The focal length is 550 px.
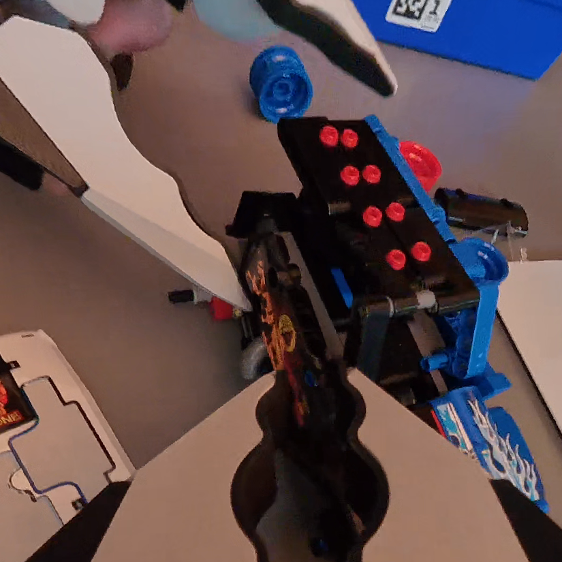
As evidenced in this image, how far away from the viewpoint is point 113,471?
185 millimetres

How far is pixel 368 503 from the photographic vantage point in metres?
0.095

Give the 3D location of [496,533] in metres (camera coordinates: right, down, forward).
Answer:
(0.033, 0.038, 0.074)

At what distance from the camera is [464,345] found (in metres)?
0.170

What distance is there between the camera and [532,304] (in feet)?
1.002

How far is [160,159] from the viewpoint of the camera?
299 millimetres

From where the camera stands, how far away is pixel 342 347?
0.543ft

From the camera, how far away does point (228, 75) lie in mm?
362

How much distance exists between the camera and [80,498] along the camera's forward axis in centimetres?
17.6

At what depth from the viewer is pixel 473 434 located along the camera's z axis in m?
0.154
